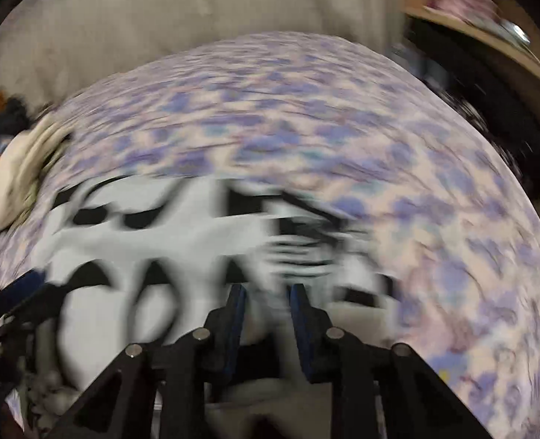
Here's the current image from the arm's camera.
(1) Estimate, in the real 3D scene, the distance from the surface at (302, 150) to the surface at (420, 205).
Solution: The 3D distance between the surface at (302, 150) and the surface at (420, 205) comes to 0.147 meters.
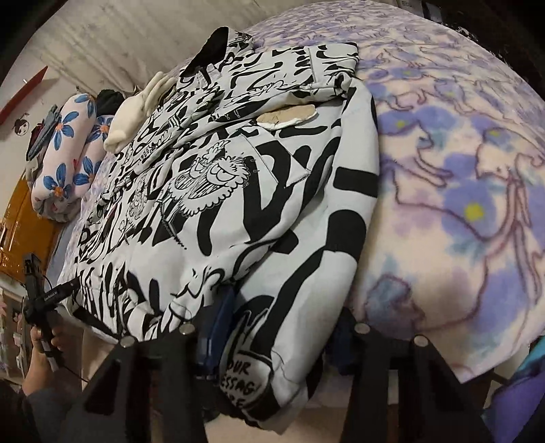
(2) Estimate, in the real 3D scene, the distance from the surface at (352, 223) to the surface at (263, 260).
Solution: The 3D distance between the surface at (352, 223) and the surface at (263, 260) comes to 0.054 meters.
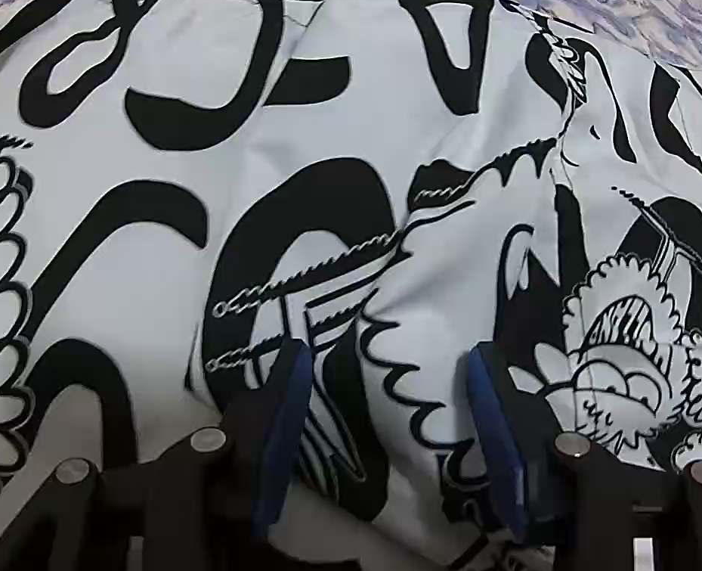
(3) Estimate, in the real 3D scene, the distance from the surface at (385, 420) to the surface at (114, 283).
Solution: The 3D distance between the surface at (385, 420) and the surface at (114, 283) comes to 0.077 meters.
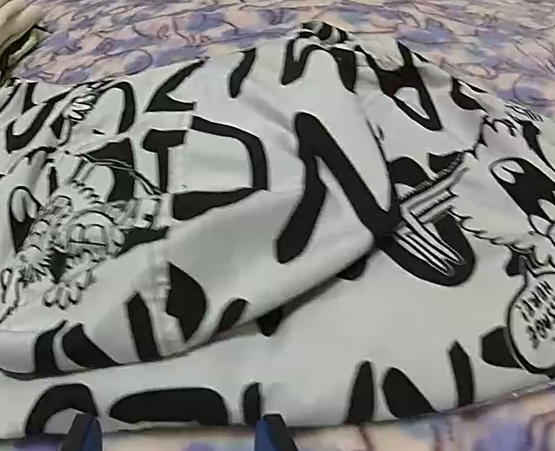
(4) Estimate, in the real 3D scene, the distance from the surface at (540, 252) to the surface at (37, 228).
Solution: The 3D distance between the surface at (540, 252) and the surface at (37, 228) comes to 0.267 meters.
